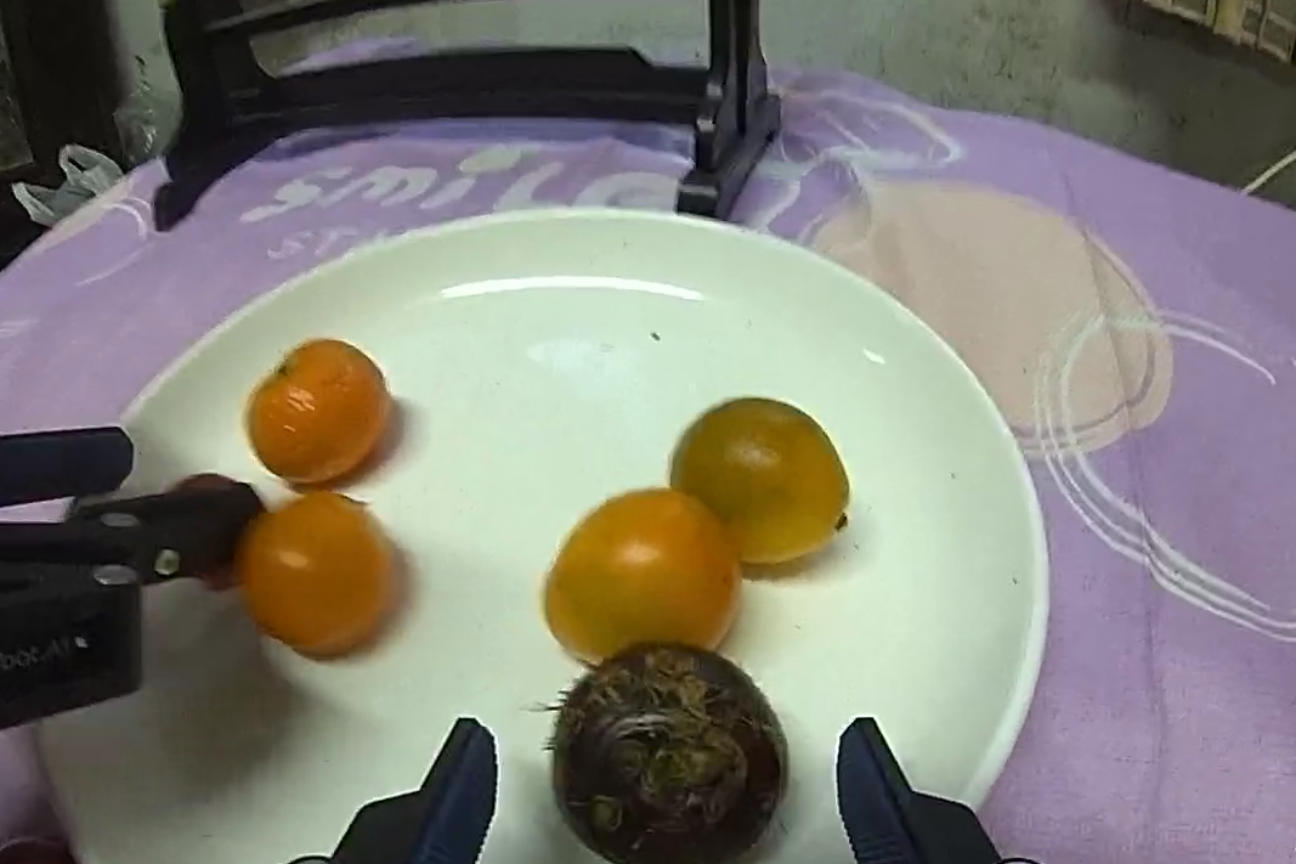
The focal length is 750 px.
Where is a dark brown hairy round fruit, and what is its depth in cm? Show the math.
Position in the image: (672, 762)
Opposite edges: (552, 761), (787, 761)
Size in pixels = 787 - 552 = 235 px
Real size ≈ 4.2 cm
Distance = focal length · real size / size in pixels = 750 · 4.2 / 235 = 13.4 cm
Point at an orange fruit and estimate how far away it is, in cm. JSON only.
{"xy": [316, 574], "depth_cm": 15.2}
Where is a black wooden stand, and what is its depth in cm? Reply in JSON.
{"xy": [447, 57], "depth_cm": 32.8}
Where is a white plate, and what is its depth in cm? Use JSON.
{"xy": [544, 300], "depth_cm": 24.8}
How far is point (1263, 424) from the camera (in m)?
0.208
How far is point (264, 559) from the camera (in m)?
0.150
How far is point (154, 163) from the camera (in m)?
0.399
